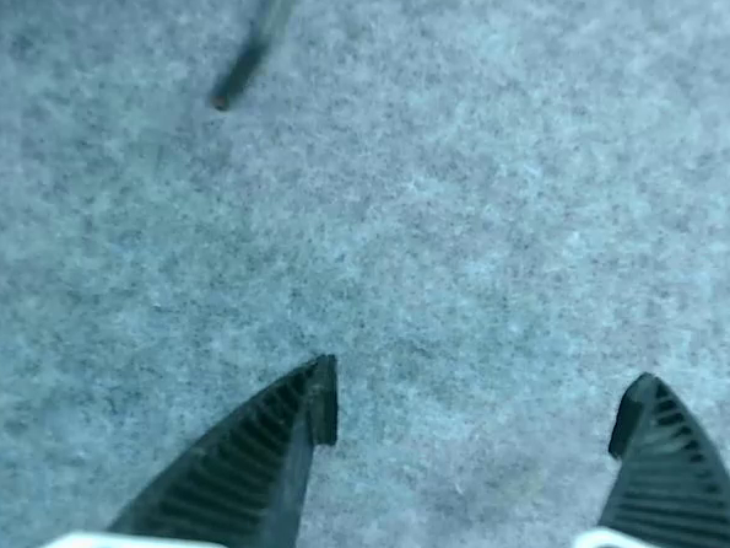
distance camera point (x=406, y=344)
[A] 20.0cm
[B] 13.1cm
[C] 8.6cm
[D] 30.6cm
B
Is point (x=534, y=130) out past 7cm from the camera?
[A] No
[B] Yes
B
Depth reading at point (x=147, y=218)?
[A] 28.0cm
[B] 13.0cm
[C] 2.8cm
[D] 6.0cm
B
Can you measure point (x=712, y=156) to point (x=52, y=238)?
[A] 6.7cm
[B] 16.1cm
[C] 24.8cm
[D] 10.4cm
B
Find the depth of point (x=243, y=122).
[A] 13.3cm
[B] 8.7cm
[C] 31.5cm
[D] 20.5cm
A
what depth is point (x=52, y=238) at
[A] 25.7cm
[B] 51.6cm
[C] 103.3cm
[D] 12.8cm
D
